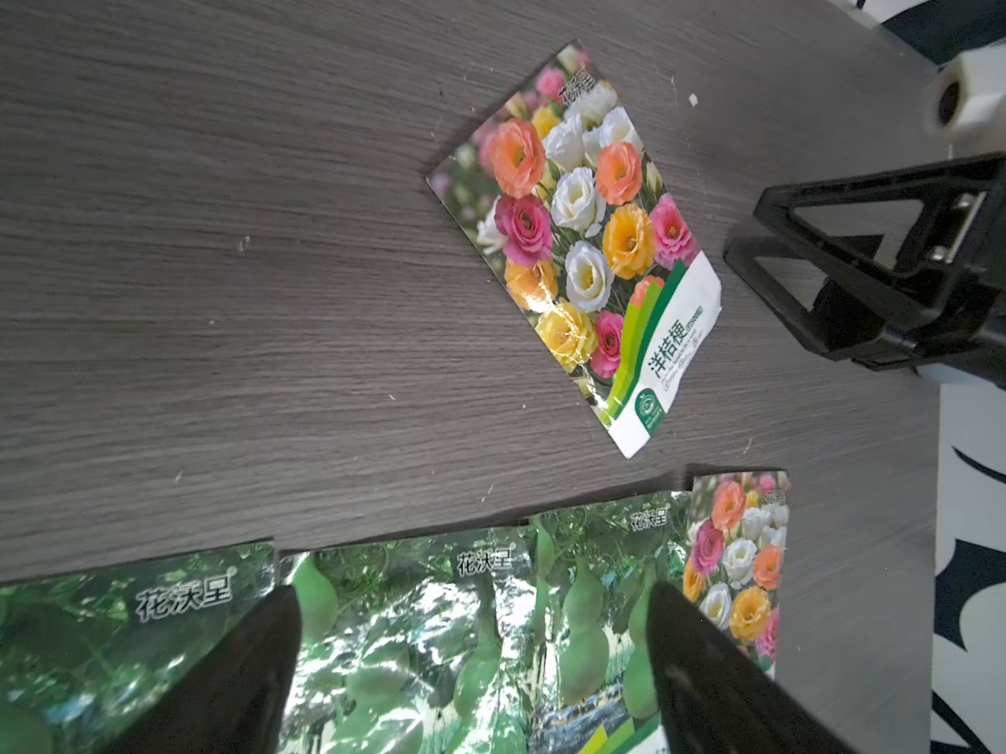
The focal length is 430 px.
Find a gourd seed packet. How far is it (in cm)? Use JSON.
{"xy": [18, 672], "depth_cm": 12.3}
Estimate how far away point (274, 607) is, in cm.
8.6
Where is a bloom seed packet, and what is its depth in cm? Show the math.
Position in the image: (557, 200)
Endpoints: (501, 108), (687, 365)
Span in pixels = √((687 − 501)² + (365 − 108)²) = 317 px
Actual span ≈ 16.4 cm
Distance from the camera = focal length × actual span ÷ span in pixels = 430 × 16.4 ÷ 317 = 22.2 cm
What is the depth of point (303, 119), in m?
0.156
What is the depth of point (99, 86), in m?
0.129
